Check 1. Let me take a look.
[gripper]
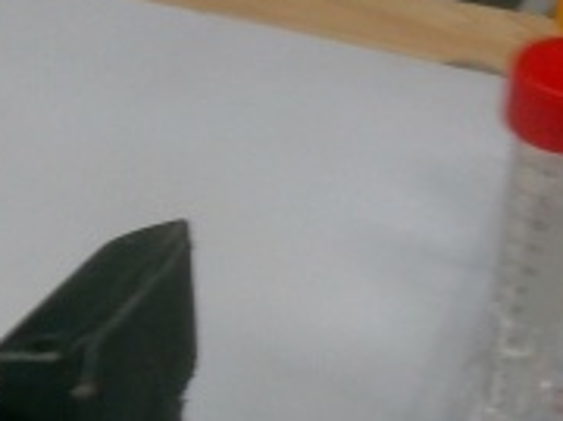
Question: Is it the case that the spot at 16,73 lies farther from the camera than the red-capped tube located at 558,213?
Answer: yes

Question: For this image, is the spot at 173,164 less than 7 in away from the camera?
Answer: no

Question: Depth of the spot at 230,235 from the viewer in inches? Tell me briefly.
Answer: 10.5 in, roughly.

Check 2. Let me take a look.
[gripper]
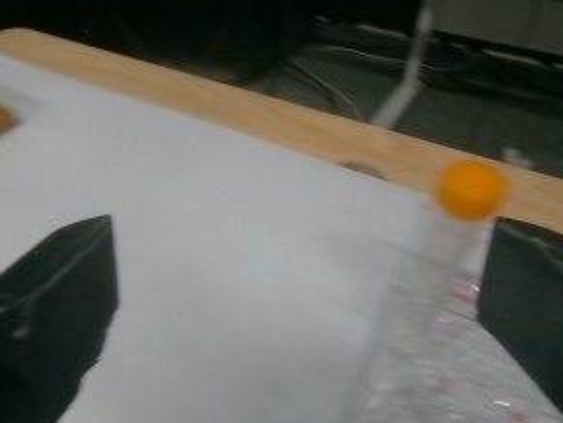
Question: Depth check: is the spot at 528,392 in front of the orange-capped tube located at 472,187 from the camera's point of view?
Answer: no

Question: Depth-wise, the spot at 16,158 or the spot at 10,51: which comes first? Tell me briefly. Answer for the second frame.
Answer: Going with the spot at 16,158.

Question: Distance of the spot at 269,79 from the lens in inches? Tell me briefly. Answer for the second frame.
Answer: The spot at 269,79 sits about 68.6 in away.

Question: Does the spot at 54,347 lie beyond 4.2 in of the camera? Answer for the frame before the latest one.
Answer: no

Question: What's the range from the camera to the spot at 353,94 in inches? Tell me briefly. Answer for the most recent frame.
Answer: Its depth is about 65.8 in.

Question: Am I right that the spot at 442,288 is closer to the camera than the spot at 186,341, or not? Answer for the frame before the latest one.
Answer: no

